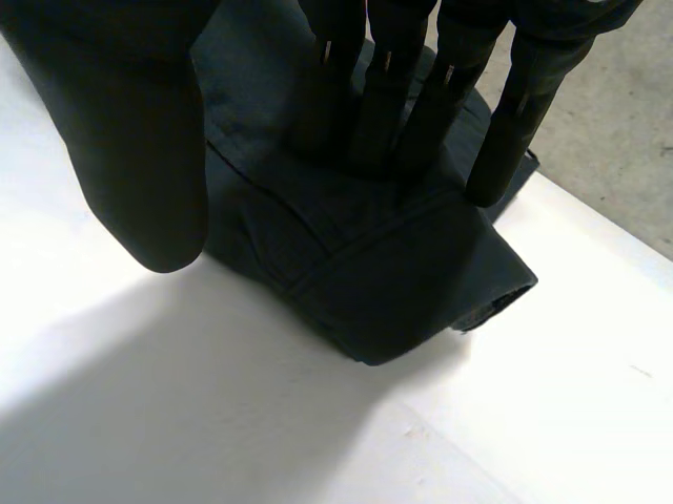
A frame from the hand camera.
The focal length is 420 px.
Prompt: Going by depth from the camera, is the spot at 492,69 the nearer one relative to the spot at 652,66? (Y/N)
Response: N

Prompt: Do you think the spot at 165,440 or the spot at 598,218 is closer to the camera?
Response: The spot at 165,440

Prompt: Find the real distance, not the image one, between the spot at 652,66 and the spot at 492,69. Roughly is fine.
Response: 184 mm

